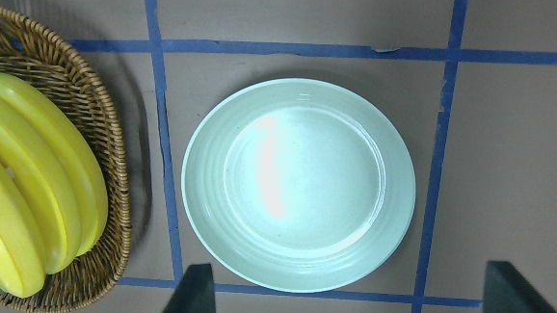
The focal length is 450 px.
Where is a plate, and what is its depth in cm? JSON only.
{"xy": [299, 178], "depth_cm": 39.3}
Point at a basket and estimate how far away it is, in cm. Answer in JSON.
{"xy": [35, 54], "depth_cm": 36.4}
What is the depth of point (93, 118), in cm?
38.1
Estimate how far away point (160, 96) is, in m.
0.380
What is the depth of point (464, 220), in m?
0.405
